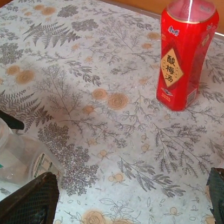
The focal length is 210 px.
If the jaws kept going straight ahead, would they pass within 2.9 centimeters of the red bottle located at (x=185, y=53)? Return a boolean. False
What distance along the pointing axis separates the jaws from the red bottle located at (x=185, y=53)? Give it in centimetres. 19.5 centimeters
